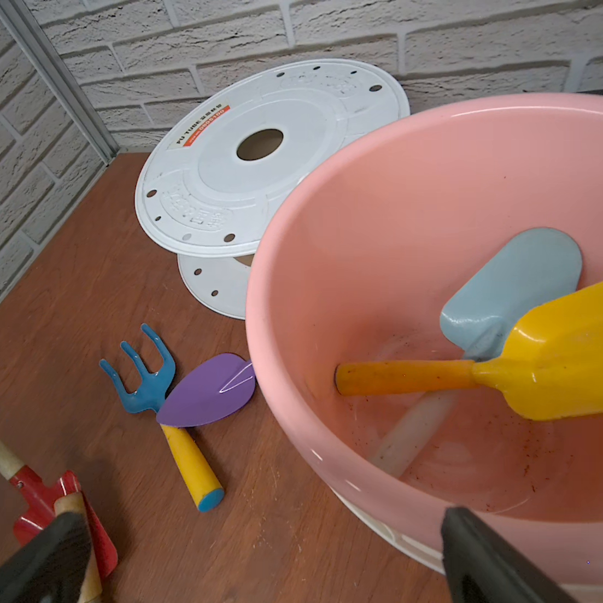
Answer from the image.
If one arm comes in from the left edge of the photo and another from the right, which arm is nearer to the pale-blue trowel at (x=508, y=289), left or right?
Right
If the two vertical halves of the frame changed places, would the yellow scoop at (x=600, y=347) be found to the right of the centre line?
No
